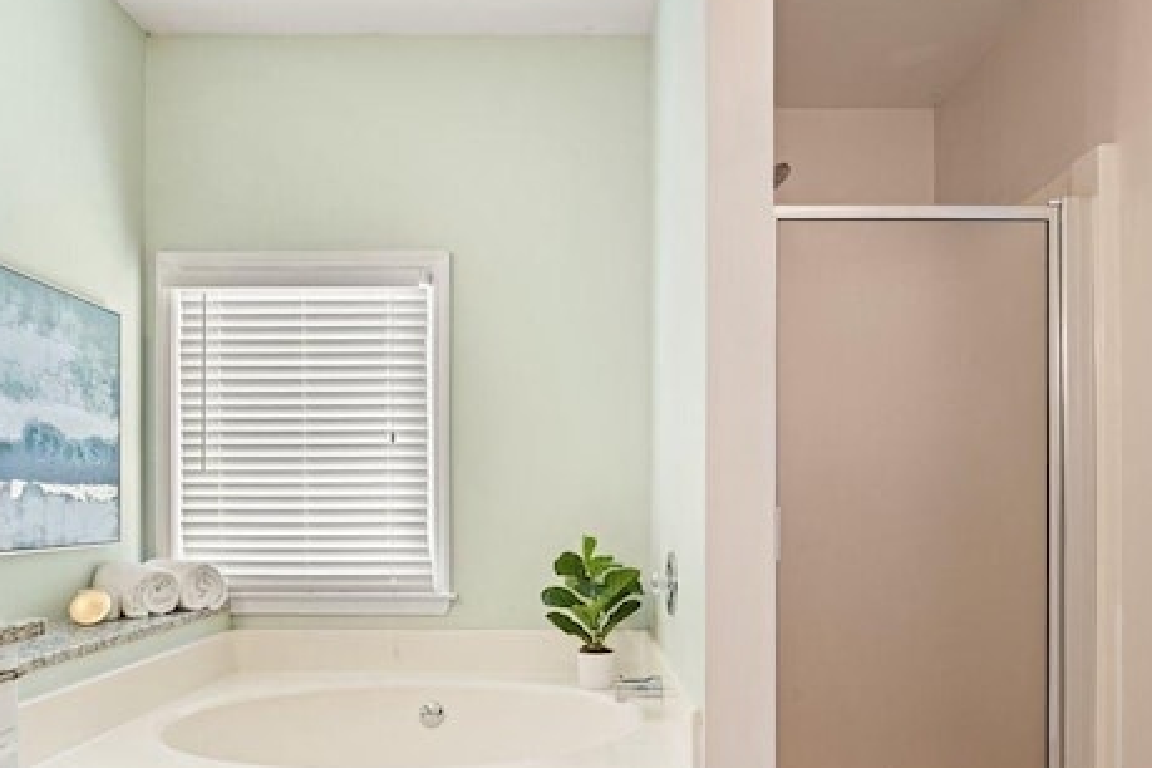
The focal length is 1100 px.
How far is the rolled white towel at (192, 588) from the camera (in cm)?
322.5
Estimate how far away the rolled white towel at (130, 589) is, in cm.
299.4
